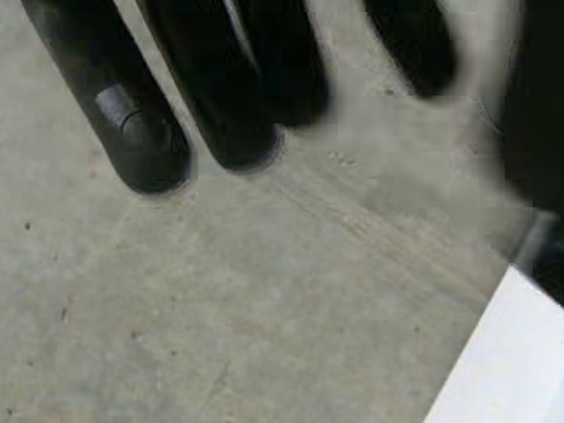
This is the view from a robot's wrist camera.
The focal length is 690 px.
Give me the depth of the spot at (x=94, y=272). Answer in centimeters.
50.1 centimeters

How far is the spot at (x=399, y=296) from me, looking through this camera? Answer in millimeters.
517 millimeters

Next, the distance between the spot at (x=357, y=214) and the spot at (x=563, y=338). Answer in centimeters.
19.6 centimeters

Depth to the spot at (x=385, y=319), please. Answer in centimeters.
51.4 centimeters

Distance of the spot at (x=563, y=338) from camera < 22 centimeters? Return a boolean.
false

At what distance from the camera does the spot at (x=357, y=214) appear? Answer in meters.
0.523 meters

